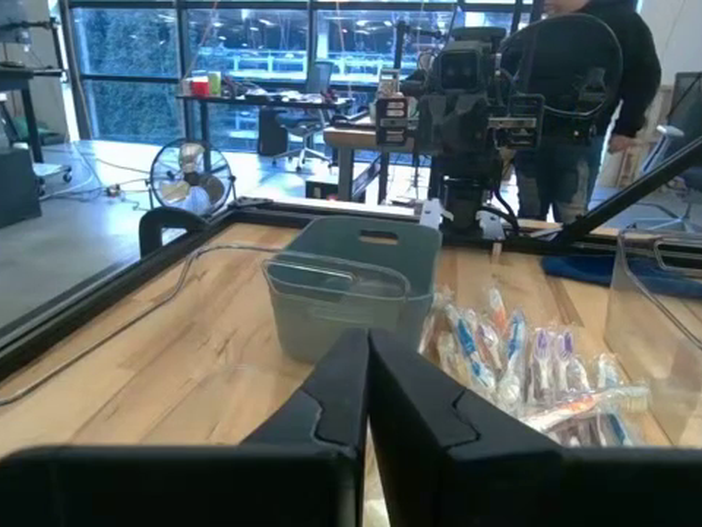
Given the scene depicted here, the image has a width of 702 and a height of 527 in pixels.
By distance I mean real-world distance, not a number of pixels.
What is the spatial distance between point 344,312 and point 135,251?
2917 mm

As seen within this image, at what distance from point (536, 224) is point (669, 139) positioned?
294.1cm

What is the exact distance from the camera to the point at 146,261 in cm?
57.1

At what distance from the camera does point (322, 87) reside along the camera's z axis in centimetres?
436.8

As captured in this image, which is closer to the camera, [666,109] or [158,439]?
[158,439]

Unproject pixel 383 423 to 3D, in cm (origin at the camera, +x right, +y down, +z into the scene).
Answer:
(0.6, 2.9, 8.6)

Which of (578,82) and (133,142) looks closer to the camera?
(578,82)

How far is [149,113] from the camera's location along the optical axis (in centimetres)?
475.2

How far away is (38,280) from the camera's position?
247.5 cm

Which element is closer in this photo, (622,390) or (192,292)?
(622,390)

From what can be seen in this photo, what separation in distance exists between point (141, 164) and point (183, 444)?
15.207ft

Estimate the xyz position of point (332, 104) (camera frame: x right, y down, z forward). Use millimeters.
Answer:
(-164, -1385, 4144)

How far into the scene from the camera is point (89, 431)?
0.324 meters

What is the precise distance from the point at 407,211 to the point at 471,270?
0.245 metres

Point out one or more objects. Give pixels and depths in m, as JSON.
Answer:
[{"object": "table", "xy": [242, 384], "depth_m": 0.383}]

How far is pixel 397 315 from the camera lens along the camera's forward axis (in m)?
0.365

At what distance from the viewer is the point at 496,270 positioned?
637mm

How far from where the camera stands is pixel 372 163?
9.933 ft
